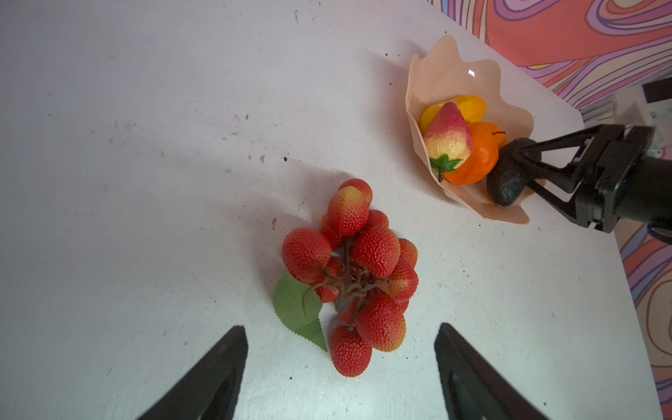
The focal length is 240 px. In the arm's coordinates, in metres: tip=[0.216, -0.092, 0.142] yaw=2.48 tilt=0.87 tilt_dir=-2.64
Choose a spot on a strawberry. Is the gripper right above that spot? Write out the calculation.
Strawberry: pixel (306, 248)
Going straight down, the gripper lands at: (270, 312)
Offset right in the picture ≈ 0.009 m
Offset up in the picture ≈ 0.044 m
Picture right, in the arm's axes = (cos(yaw), sin(yaw)) = (cos(2.48), sin(2.48)) = (-0.789, 0.614)
Picture up, in the arm's axes = (-sin(yaw), cos(yaw)) = (-0.614, -0.789)
Move = offset right × picture right + offset up × picture up = 0.009 × (-0.789, 0.614) + 0.044 × (-0.614, -0.789) = (-0.034, -0.029) m
Goal = tip + move = (0.216, -0.092) + (-0.034, -0.029) = (0.182, -0.121) m
Length of the move = √((-0.034)² + (-0.029)²) = 0.045 m
Lined up (within 0.02 m)? 0.045 ≥ 0.02, so no
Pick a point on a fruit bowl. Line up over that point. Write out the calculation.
Fruit bowl: pixel (444, 77)
Going straight down, the gripper lands at: (270, 312)
Offset right in the picture ≈ 0.226 m
Offset up in the picture ≈ 0.302 m
Picture right, in the arm's axes = (cos(yaw), sin(yaw)) = (cos(2.48), sin(2.48)) = (-0.789, 0.614)
Picture up, in the arm's axes = (-sin(yaw), cos(yaw)) = (-0.614, -0.789)
Move = offset right × picture right + offset up × picture up = 0.226 × (-0.789, 0.614) + 0.302 × (-0.614, -0.789) = (-0.364, -0.100) m
Goal = tip + move = (0.216, -0.092) + (-0.364, -0.100) = (-0.148, -0.192) m
Length of the move = √((-0.364)² + (-0.100)²) = 0.377 m
Lined up already (within 0.02 m)? 0.377 ≥ 0.02, so no
